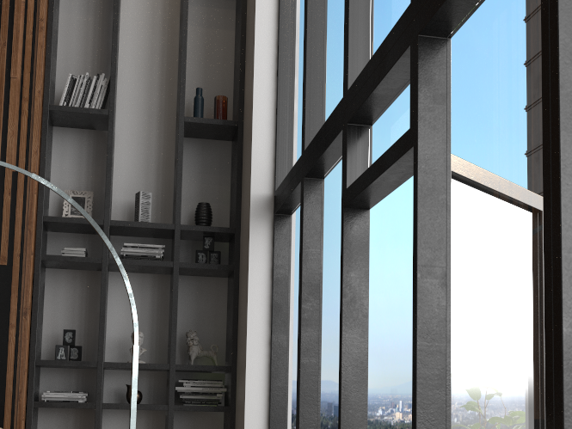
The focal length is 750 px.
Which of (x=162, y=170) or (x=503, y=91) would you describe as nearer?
(x=503, y=91)

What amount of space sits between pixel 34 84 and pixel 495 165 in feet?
13.0

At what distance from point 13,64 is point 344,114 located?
2.83m

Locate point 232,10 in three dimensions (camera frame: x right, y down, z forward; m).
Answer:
(-0.44, -1.62, 6.38)

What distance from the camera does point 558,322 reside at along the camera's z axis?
1.70m

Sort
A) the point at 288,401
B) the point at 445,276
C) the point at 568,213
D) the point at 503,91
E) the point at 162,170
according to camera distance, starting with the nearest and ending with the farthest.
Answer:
the point at 568,213, the point at 503,91, the point at 445,276, the point at 288,401, the point at 162,170

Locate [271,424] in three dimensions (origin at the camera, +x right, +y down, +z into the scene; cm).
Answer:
(-9, 139, 486)

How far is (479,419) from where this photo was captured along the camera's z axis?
2.24 meters

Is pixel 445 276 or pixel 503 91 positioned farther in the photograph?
pixel 445 276

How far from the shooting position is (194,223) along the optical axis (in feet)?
19.3

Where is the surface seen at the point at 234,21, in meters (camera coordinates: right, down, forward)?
(-0.42, -1.53, 6.36)

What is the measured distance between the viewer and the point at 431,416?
246cm

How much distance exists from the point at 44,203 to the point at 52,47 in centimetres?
117

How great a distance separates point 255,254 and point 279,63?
1.36 metres

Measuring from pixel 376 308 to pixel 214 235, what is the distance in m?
20.2

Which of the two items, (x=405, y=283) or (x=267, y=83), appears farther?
(x=405, y=283)

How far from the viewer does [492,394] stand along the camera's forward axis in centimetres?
218

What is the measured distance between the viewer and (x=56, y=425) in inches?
209

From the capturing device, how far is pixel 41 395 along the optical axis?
17.5 ft

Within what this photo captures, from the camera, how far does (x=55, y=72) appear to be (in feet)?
19.4

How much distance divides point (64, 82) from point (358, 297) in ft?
11.5

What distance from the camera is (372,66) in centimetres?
328

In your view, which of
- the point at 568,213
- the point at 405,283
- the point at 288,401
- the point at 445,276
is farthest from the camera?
the point at 405,283
